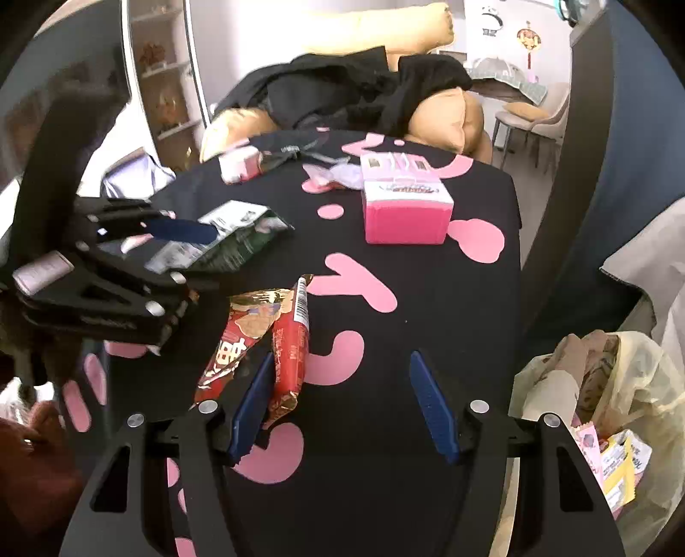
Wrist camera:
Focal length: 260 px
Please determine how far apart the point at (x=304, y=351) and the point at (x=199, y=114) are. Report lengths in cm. approximately 201.7 cm
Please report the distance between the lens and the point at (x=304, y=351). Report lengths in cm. approximately 11.6 cm
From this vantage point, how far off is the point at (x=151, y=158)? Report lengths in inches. approximately 47.5 in
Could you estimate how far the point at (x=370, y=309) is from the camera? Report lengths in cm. approximately 17.9 cm
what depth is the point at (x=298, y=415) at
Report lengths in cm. approximately 13.1 cm
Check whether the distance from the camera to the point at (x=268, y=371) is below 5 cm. nope
